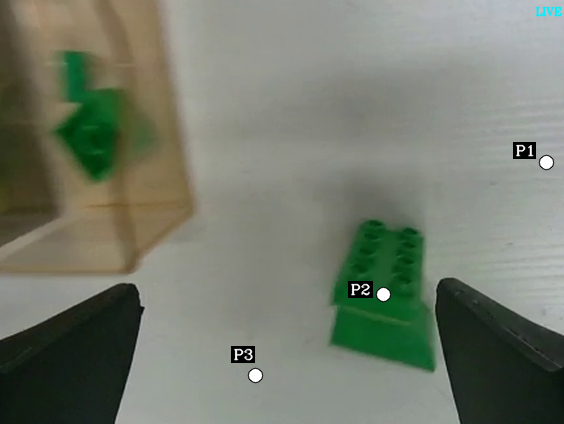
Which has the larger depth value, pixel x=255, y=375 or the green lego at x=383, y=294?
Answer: pixel x=255, y=375
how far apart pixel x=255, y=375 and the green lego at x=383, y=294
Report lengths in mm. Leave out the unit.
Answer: 130
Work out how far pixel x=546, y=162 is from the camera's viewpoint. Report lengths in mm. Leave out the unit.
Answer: 210
